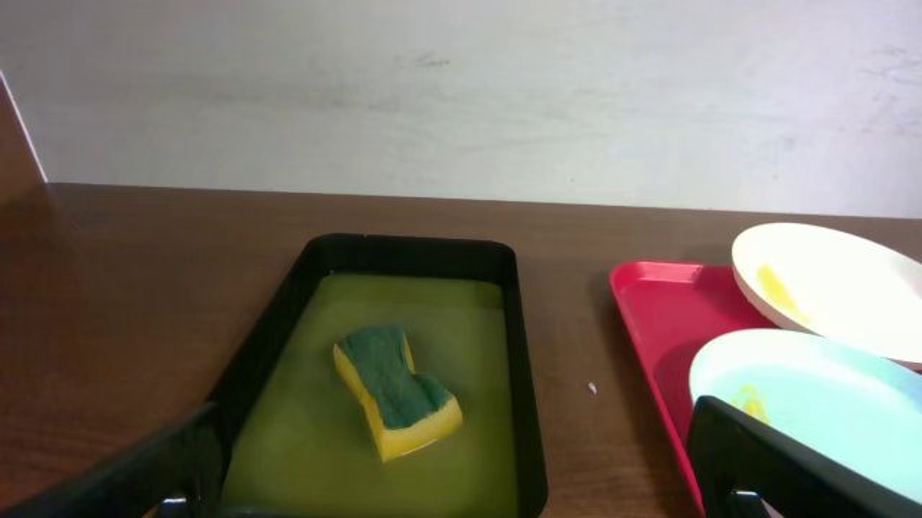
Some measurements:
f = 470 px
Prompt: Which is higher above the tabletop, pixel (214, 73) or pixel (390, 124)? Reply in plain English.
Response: Pixel (214, 73) is higher.

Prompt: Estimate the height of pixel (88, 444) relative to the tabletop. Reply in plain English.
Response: It's 0.0 cm up.

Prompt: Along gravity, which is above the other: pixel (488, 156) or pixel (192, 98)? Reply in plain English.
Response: Pixel (192, 98) is higher.

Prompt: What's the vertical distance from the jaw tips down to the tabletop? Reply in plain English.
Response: I'd estimate 16.9 cm.

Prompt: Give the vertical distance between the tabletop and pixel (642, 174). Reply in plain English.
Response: It's 4.5 cm up.

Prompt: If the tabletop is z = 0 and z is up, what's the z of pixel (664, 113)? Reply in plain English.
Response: It's 12.5 cm up.

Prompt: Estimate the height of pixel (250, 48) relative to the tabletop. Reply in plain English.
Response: Its height is 17.8 cm.

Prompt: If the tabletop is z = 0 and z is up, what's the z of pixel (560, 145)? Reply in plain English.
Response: Its height is 7.9 cm.

